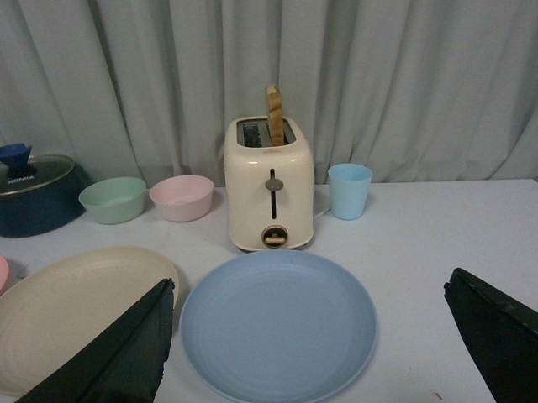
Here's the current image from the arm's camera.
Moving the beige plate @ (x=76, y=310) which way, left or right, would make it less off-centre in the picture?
right
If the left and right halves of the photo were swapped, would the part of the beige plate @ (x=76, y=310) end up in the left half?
no
